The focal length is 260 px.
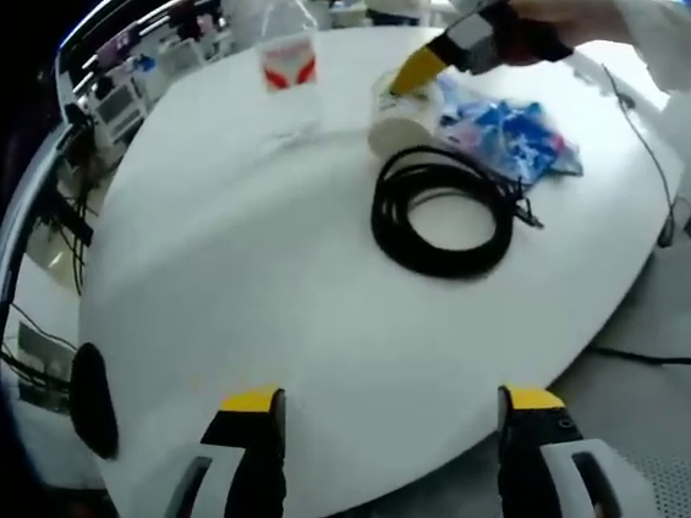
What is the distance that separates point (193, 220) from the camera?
207mm

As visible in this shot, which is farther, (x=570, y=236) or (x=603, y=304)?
(x=570, y=236)

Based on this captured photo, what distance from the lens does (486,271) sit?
15.5cm

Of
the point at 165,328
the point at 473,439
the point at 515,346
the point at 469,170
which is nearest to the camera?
the point at 473,439

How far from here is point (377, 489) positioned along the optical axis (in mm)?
96

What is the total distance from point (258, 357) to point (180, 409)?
74 mm

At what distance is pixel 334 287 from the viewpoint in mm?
160

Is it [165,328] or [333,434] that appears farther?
[165,328]

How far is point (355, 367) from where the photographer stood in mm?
133

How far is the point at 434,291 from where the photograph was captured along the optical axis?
152 millimetres

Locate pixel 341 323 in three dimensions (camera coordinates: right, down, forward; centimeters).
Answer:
(-0.2, 3.7, 14.7)

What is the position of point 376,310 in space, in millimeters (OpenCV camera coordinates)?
(18, 30, 149)

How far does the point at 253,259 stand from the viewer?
0.579ft

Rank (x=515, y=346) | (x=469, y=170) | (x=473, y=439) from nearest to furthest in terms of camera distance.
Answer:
1. (x=473, y=439)
2. (x=515, y=346)
3. (x=469, y=170)

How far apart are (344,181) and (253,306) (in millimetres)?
120

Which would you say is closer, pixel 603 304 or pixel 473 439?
pixel 473 439

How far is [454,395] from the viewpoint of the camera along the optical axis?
118 mm

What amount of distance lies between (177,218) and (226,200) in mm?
58

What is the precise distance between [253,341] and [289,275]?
0.158 feet

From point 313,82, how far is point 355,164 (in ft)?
0.300

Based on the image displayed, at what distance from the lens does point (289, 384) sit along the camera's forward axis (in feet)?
0.432

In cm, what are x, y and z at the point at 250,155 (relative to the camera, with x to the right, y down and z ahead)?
(-10.3, -10.9, 24.6)

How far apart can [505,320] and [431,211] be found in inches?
3.73
